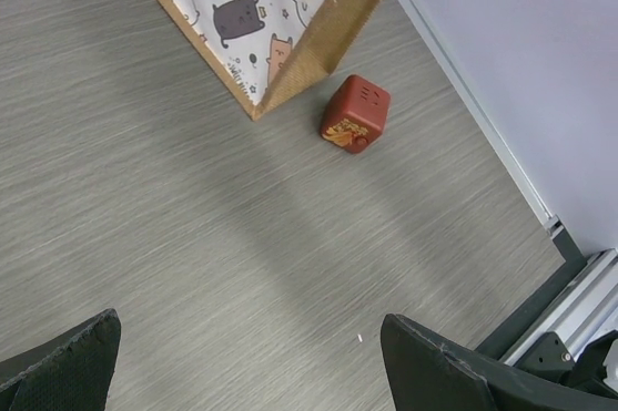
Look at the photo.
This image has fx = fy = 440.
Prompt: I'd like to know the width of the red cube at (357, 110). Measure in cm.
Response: I'd say 7.0 cm.

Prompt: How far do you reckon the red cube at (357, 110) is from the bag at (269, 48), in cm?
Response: Close to 11.3 cm.

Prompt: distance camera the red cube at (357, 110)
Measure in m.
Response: The depth is 0.466 m.

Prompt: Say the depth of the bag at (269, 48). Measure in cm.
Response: I'd estimate 44.5 cm.

